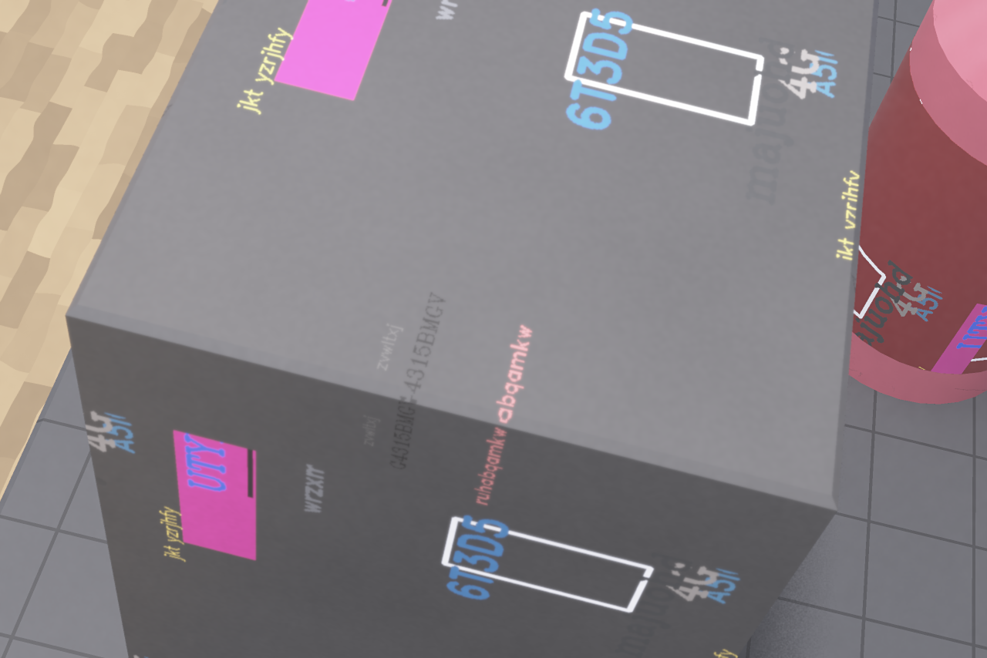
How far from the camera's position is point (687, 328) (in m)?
0.126

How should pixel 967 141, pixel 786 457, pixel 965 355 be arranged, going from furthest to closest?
pixel 965 355
pixel 967 141
pixel 786 457

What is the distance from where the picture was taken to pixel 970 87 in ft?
1.041

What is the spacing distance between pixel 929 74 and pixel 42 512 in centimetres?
22.8

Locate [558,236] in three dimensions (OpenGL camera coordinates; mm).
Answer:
(6, 8, -130)

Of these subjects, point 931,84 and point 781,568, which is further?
point 931,84

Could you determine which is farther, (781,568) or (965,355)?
(965,355)

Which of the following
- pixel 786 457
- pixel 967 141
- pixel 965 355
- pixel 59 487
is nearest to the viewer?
pixel 786 457

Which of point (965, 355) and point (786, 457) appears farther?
point (965, 355)

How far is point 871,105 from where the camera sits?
459 mm

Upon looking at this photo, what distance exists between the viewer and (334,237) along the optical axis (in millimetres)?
127

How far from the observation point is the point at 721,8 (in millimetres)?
150

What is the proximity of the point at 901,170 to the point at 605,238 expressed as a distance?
235mm

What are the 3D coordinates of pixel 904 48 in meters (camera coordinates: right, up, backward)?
(0.134, 0.091, -0.476)

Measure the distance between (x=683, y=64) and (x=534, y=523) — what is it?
0.048 metres

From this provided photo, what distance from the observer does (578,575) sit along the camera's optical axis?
5.37 inches

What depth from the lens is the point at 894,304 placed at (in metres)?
0.369

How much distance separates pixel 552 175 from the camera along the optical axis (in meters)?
0.134

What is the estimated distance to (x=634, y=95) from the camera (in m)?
0.141

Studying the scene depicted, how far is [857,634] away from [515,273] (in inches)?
9.99

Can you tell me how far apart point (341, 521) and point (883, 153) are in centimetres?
24.9

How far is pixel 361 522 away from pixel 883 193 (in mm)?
249

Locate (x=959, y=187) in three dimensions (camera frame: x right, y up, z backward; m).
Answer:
(0.106, 0.032, -0.334)
